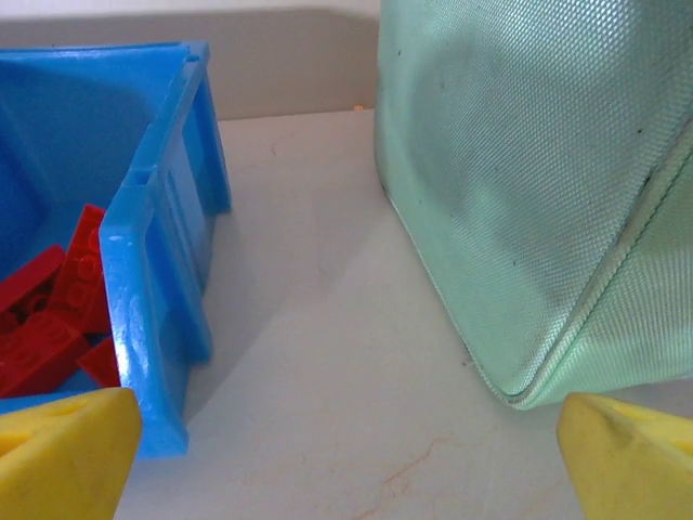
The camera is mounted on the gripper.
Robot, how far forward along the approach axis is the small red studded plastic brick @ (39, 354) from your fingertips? Something like 9.2 cm.
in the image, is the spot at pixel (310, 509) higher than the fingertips No.
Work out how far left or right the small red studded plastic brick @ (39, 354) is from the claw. Around 15.1 cm left.
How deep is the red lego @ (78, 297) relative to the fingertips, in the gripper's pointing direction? Roughly 12.2 cm ahead of the tips.
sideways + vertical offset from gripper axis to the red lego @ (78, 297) Move 14.5 cm left and 4.7 cm down.
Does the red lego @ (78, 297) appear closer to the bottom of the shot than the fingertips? No.
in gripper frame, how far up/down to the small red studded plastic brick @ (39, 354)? You'd move 6.1 cm down.
